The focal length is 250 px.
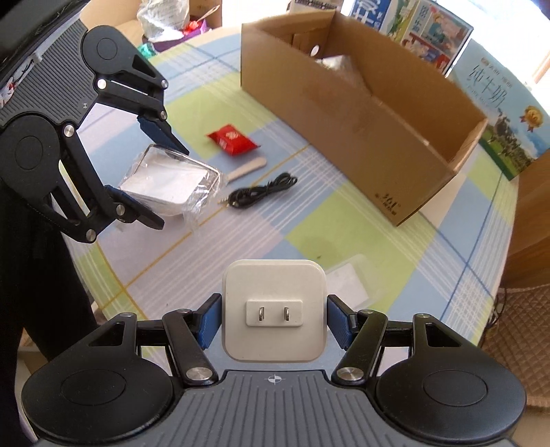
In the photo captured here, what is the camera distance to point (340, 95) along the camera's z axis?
0.805ft

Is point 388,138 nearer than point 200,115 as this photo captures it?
Yes

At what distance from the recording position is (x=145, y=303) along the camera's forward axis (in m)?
0.24

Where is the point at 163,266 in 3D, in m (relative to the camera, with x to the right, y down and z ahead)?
(-0.106, 0.026, 0.255)

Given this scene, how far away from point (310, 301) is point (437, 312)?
0.793 feet

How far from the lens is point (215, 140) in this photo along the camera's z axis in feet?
1.04

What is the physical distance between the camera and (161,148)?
0.21 meters

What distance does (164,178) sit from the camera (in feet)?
0.62

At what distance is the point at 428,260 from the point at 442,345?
25.6 cm

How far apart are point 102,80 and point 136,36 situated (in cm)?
146.7

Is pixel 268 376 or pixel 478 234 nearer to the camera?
pixel 268 376

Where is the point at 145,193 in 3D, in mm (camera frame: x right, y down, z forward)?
(-89, -36, 176)

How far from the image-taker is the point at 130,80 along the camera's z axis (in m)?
0.16

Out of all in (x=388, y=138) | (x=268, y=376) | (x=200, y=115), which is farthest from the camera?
(x=200, y=115)

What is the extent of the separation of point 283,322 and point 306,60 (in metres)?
0.27

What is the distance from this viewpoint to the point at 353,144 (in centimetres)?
27.4

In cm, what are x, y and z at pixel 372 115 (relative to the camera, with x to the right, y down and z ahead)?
(10.7, -12.8, 22.9)

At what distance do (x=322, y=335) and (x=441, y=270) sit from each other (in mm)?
259

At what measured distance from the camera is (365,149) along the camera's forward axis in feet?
0.87

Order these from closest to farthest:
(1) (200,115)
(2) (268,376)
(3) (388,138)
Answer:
(2) (268,376) < (3) (388,138) < (1) (200,115)

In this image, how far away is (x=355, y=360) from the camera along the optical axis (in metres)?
0.06

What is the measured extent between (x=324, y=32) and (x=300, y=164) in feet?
0.98

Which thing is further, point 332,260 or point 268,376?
point 332,260
